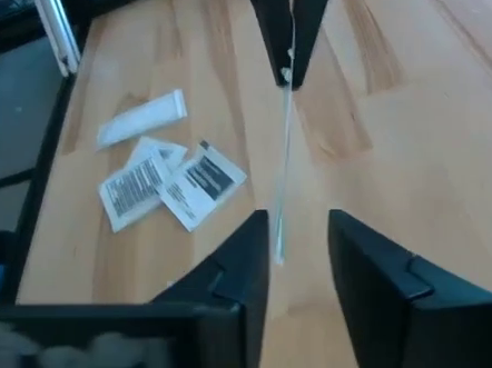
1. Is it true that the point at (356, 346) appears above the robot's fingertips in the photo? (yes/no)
No.
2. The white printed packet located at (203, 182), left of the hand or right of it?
Left.
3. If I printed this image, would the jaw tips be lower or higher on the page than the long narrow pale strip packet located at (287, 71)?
Lower.
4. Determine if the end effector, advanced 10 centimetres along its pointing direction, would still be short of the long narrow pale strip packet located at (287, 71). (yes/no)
No.
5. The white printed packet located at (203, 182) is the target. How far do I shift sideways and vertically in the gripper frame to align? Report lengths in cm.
Left 6.1 centimetres, down 5.0 centimetres.
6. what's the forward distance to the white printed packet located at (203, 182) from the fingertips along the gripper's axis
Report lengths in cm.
Approximately 15.1 centimetres.
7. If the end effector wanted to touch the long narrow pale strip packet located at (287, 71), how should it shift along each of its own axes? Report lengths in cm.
Left 0.4 centimetres, up 4.1 centimetres, forward 4.9 centimetres.
